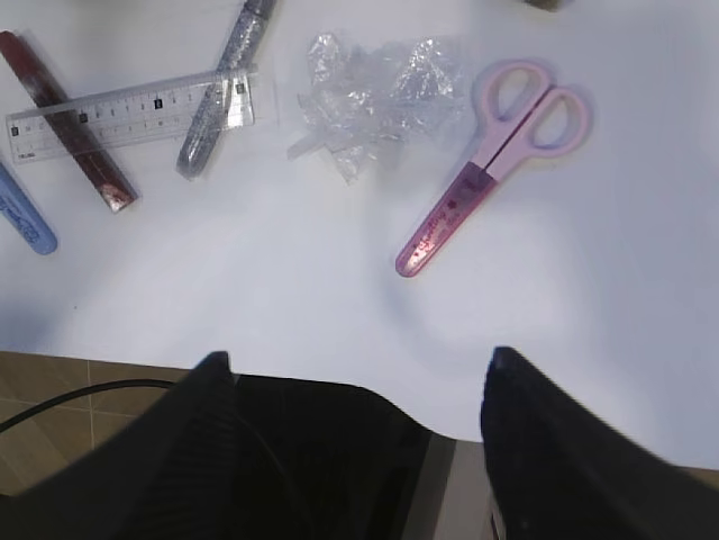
Relative to my fingers, the scissors located at x=508, y=145 is on my right.
Lining up the fingers on the ruler means moving them 11 centimeters left and 1 centimeter up.
Looking through the camera, the ruler is about 31 centimeters away.
